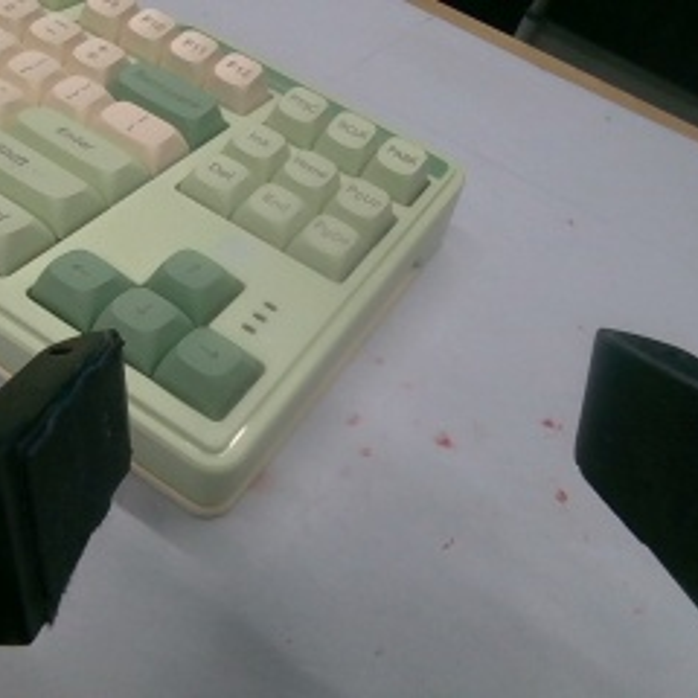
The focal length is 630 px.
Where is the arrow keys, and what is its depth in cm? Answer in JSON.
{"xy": [146, 312], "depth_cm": 14.8}
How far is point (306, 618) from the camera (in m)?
0.14
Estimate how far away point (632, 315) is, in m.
0.25
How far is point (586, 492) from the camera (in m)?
0.18
